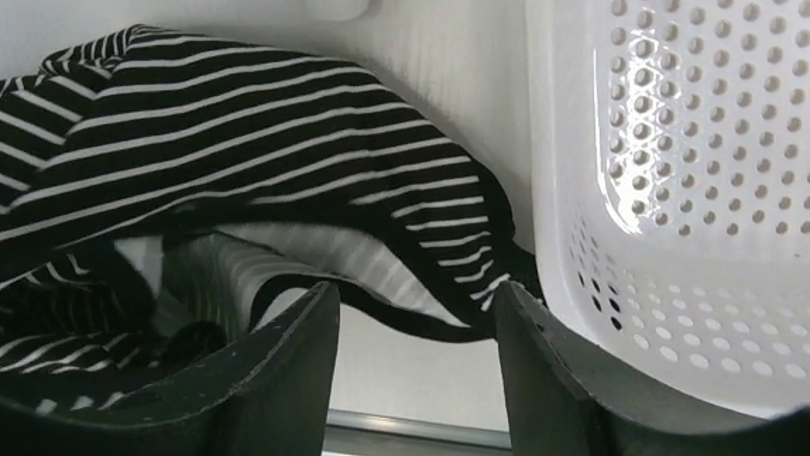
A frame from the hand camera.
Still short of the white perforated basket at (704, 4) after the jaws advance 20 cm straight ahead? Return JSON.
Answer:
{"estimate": false}
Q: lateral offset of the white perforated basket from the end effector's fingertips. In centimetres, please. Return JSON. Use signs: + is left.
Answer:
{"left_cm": -12.0}
